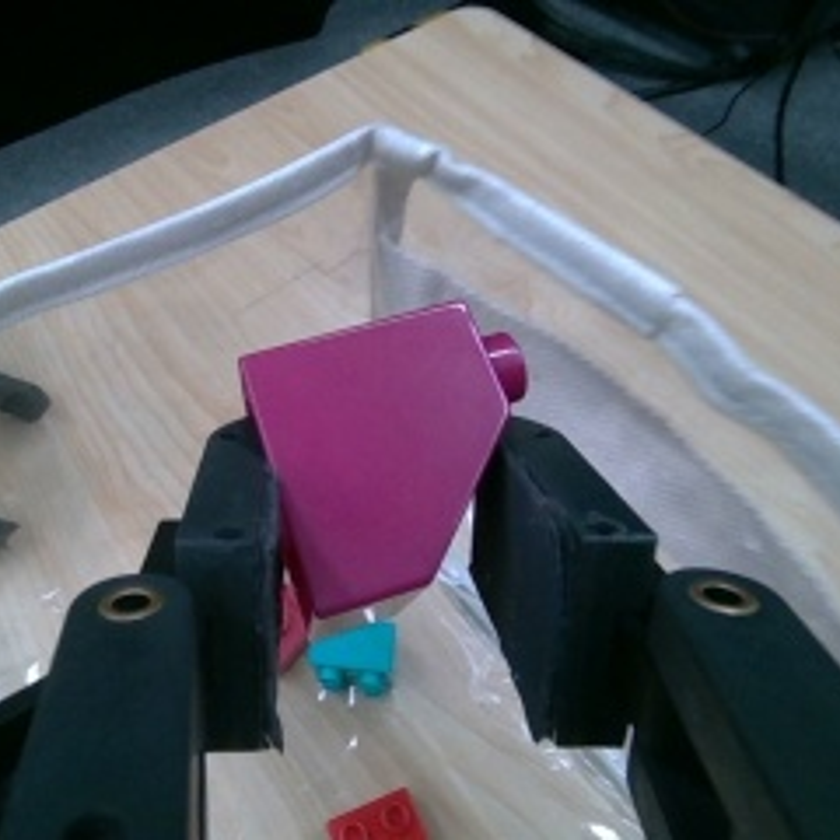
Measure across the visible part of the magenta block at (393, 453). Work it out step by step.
Real size ~ 3.3 cm
Edges: (359, 327), (429, 584)
Apparent size = sqrt((429 - 359)**2 + (584 - 327)**2) = 266 px
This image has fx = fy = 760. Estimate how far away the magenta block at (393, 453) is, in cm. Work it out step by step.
Distance from the camera = focal length * real size / apparent size = 760 * 3.3 / 266 = 9.4 cm
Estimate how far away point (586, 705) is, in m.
0.077
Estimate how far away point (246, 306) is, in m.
0.425
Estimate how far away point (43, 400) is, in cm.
38.3
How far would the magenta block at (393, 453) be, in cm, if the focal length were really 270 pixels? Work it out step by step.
Distance from the camera = focal length * real size / apparent size = 270 * 3.3 / 266 = 3.3 cm
